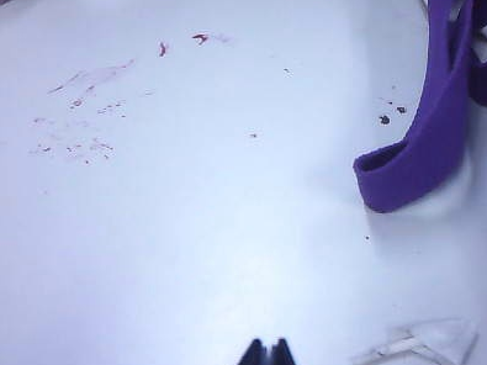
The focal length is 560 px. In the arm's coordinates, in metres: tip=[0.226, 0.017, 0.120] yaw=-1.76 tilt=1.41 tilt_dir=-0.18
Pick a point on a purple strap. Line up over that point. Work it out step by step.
Purple strap: at (443, 95)
Spot straight below the gripper: below the image
Offset right in the image ≈ 0.054 m
Offset up in the image ≈ 0.140 m
Image right, in the arm's axes = (cos(yaw), sin(yaw)) = (cos(-1.76), sin(-1.76)) = (-0.188, -0.982)
Image up, in the arm's axes = (-sin(yaw), cos(yaw)) = (0.982, -0.188)
Move = offset right * image right + offset up * image up = 0.054 * (-0.188, -0.982) + 0.140 * (0.982, -0.188) = (0.127, -0.079) m
Target = tip + move = (0.226, 0.017) + (0.127, -0.079) = (0.353, -0.062) m
Distance to move = sqrt(0.127^2 + (-0.079)^2) = 0.150 m
Lined up before moving (within 0.02 m)? 0.150 >= 0.02, so no
